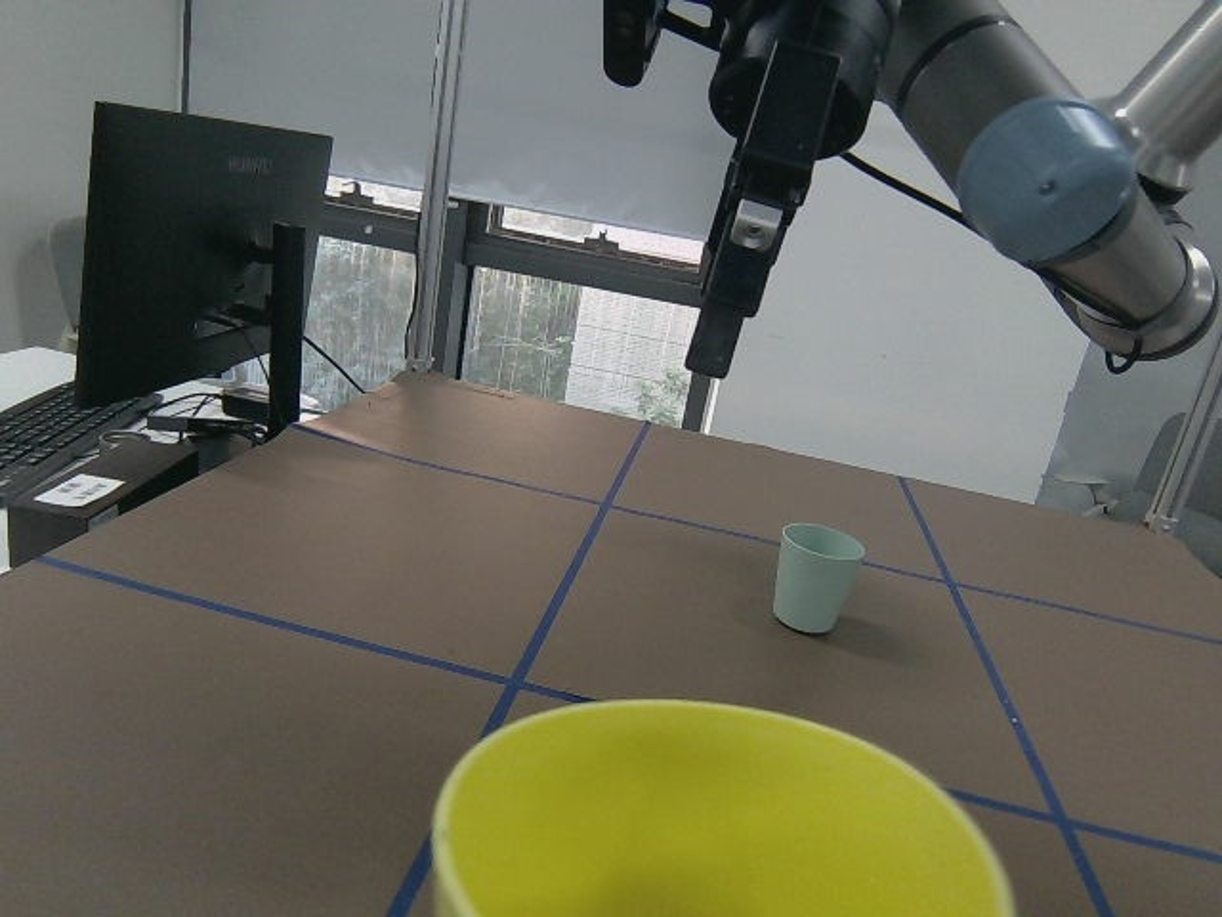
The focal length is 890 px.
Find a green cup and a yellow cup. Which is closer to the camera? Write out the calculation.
Green cup: pixel (821, 558), depth ≈ 79.1 cm
Yellow cup: pixel (617, 807), depth ≈ 14.2 cm
Compare the depths: 14.2 < 79.1
Closer to the camera: yellow cup
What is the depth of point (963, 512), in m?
1.238
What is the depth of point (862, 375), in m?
2.379
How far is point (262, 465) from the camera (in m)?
0.954
